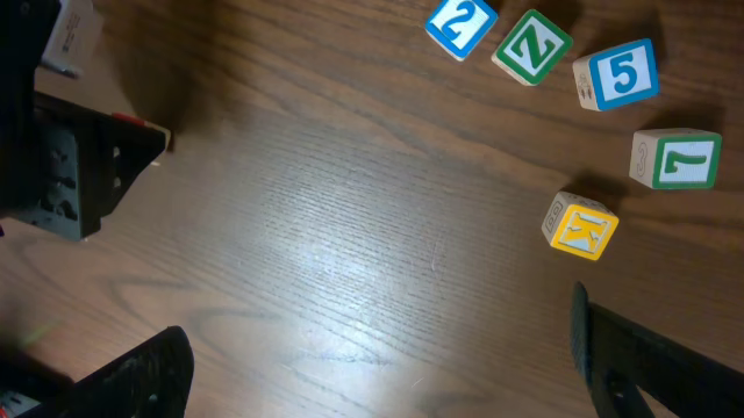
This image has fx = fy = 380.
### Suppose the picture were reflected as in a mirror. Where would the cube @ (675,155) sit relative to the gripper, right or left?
left

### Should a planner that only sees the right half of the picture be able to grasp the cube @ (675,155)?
yes

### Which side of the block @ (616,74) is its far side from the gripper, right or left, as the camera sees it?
right

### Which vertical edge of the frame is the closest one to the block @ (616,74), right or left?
right

